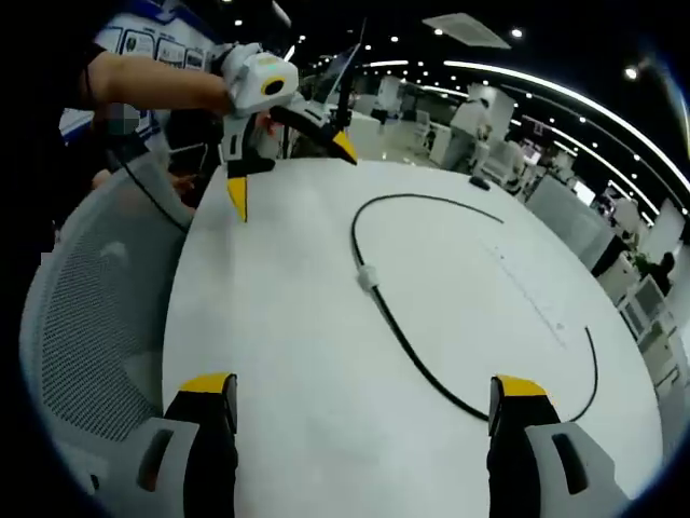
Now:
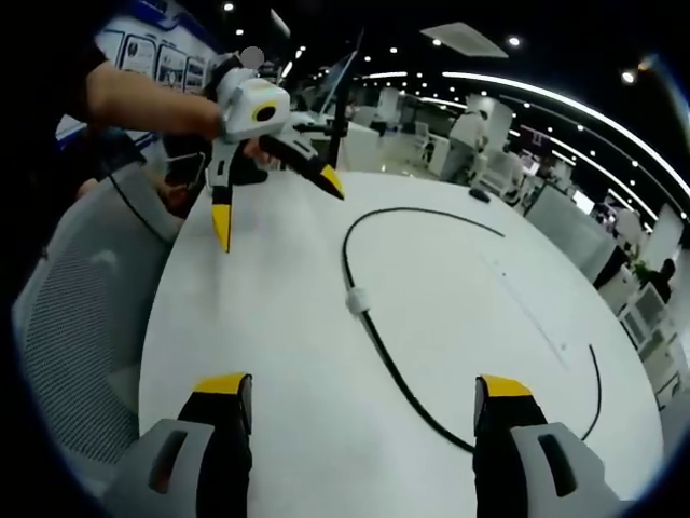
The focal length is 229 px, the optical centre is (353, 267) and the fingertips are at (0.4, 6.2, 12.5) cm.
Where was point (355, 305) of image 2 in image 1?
[365, 281]
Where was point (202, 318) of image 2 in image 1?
[217, 301]
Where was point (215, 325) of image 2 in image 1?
[229, 307]
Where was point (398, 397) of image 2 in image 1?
[408, 369]
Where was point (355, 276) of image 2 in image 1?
[364, 256]
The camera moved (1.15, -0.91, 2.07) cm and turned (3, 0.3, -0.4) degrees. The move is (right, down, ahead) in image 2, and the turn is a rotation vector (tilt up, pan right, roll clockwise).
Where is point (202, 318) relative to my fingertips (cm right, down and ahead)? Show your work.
In image 1: (217, 301)
Lens distortion: too large to triangulate
Depth ~ 21.7 cm
Right of the camera ~ -17.5 cm
Down from the camera ~ 5.9 cm
Offset = (right, down, depth) - fingertips = (-17.5, 5.9, 21.7) - (0.4, 6.2, 12.5) = (-17.9, -0.3, 9.2) cm
If I closed now, would that point be between the fingertips? no
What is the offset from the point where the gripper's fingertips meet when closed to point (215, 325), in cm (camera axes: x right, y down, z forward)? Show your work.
In image 1: (229, 307)
Lens distortion: too large to triangulate
Depth ~ 21.7 cm
Right of the camera ~ -15.6 cm
Down from the camera ~ 6.5 cm
Offset = (right, down, depth) - fingertips = (-15.6, 6.5, 21.7) - (0.4, 6.2, 12.5) = (-16.0, 0.3, 9.2) cm
If I closed now, would that point be between the fingertips? no
